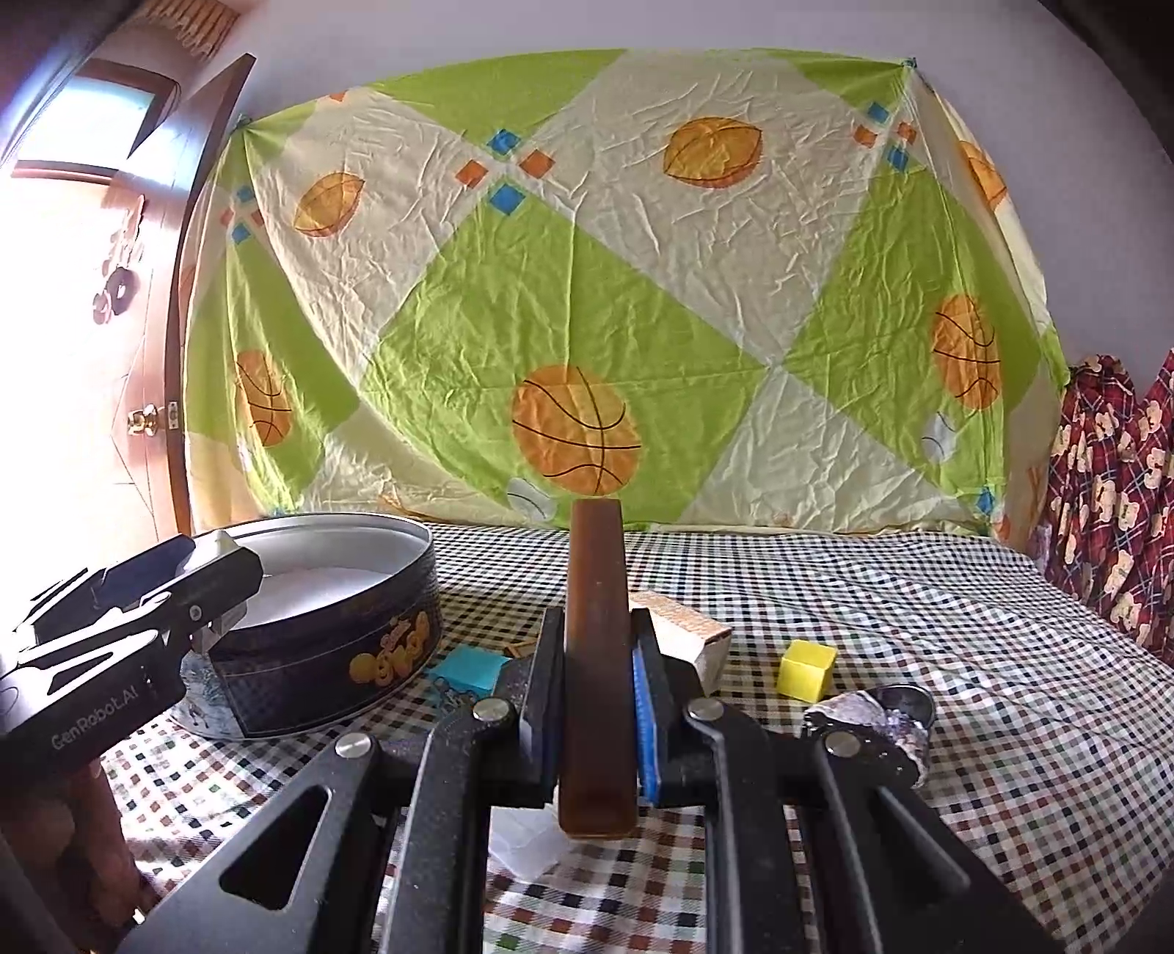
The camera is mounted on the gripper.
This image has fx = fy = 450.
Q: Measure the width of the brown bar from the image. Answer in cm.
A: 1.5
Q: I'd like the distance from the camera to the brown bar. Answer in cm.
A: 7.9
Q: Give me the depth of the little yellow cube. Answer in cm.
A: 22.5
